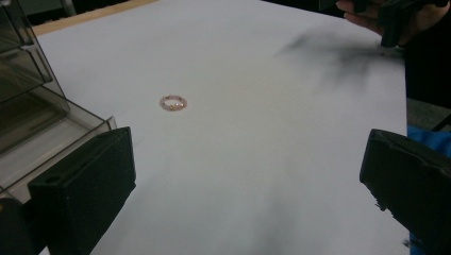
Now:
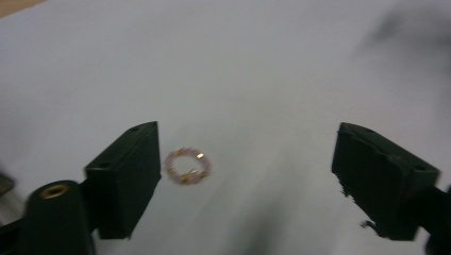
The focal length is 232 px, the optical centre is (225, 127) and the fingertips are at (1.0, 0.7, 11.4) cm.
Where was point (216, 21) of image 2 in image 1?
[190, 36]
